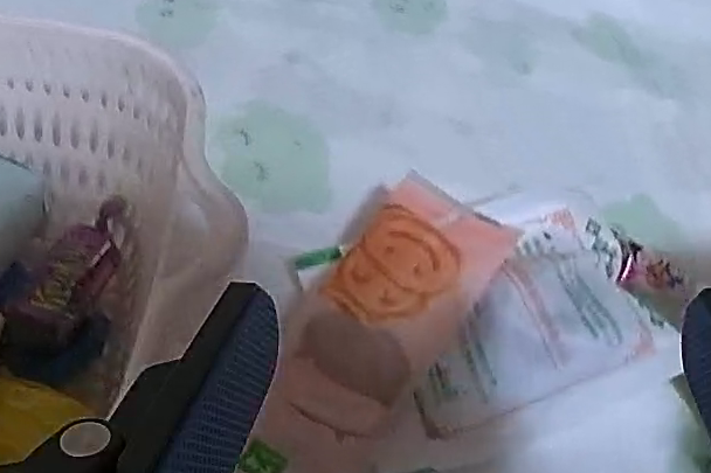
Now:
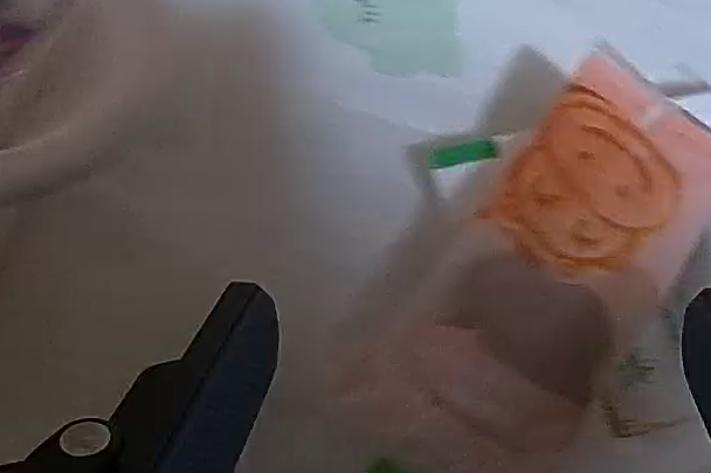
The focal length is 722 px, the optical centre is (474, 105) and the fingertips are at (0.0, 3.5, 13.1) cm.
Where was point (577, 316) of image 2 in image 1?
[383, 351]
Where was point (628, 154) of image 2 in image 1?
[423, 245]
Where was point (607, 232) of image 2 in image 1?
[404, 296]
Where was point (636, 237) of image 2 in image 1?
[425, 298]
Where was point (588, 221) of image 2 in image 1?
[391, 290]
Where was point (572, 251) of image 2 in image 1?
[379, 309]
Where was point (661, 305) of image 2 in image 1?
[452, 342]
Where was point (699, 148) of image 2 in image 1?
[483, 237]
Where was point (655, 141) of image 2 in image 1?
[446, 235]
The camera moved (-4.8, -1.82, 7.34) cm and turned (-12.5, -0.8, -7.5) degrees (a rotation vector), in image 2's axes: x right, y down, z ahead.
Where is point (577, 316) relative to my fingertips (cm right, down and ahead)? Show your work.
Same point in image 1: (383, 351)
Lens distortion: small
Corrected for the turn = (383, 351) rotated by (12.5, 0.8, 7.5) degrees = (377, 173)
Shift in x = 377 − 577 = -200 px
Pixels from centre = 377 − 474 = -97 px
Depth = (focal length × move right − pixels from centre × move ahead) ÷ shift = (722 × (-4.8) − (-97) × 7.34) ÷ (-200) = (-3465.6 − (-711.98)) ÷ (-200) = -2753.62 ÷ (-200) = 13.8 cm
Right of the camera ≈ 2.0 cm
Down from the camera ≈ 4.2 cm
From the fingertips = (right, down, depth) − fingertips = (2.0, 4.2, 13.8) − (0.0, 3.5, 13.1) = (2.0, 0.7, 0.7) cm
Between the fingers? maybe
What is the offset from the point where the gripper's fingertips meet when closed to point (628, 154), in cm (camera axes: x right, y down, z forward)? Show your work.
Same point in image 1: (423, 245)
Lens distortion: small
Corrected for the turn = (423, 245) rotated by (12.5, 0.8, 7.5) degrees = (427, 79)
Shift in x = 427 − 628 = -201 px
Pixels from centre = 427 − 474 = -47 px
Depth = (focal length × move right − pixels from centre × move ahead) ÷ shift = (722 × (-4.8) − (-47) × 7.34) ÷ (-201) = (-3465.6 − (-344.98)) ÷ (-201) = -3120.62 ÷ (-201) = 15.5 cm
Right of the camera = (x − centre x) × depth ÷ focal length = (628 − 474) × 15.5 ÷ 722 = 3.3 cm
Down from the camera = (y − centre y) × depth ÷ focal length = (154 − 105) × 15.5 ÷ 722 = 1.1 cm
From the fingertips = (right, down, depth) − fingertips = (3.3, 1.1, 15.5) − (0.0, 3.5, 13.1) = (3.3, -2.4, 2.4) cm
Between the fingers? no
